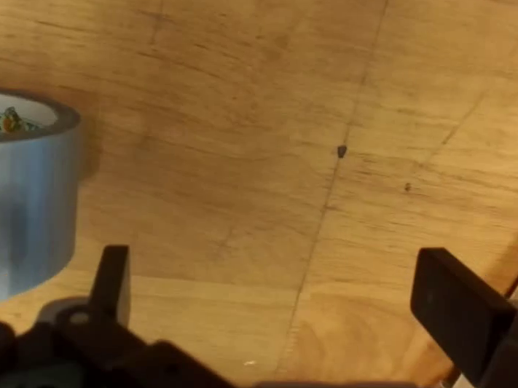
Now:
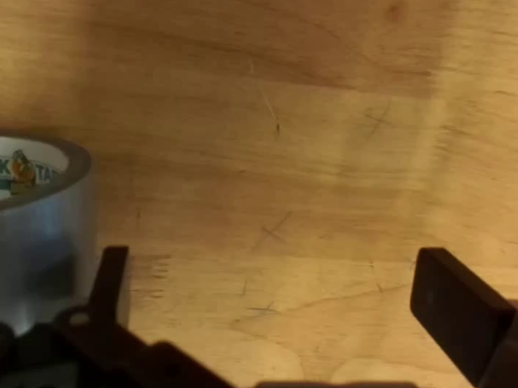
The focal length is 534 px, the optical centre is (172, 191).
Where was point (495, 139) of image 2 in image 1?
hidden
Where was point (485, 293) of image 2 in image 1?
on the gripper
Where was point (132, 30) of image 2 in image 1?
out of view
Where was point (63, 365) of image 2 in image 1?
on the gripper
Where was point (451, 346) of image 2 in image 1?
on the gripper
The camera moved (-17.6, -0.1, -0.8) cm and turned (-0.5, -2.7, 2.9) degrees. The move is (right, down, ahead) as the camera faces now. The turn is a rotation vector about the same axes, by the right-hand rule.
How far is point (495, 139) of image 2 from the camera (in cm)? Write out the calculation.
Match in image 1: hidden, so can't triangulate
Estimated depth: about 23.5 cm
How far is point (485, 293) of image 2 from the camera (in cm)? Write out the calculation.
Match in image 1: it moves with the camera, so can't triangulate
Estimated depth: about 12.7 cm
